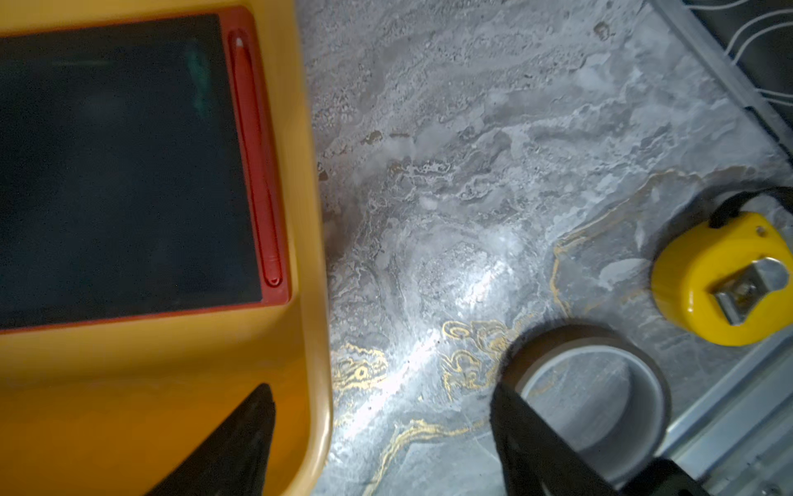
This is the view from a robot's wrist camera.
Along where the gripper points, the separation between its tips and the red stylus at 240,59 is 103 mm.
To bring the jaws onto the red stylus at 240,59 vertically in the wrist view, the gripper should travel 103 mm up.
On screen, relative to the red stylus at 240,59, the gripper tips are lower.
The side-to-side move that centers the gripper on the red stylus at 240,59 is 76 mm left.
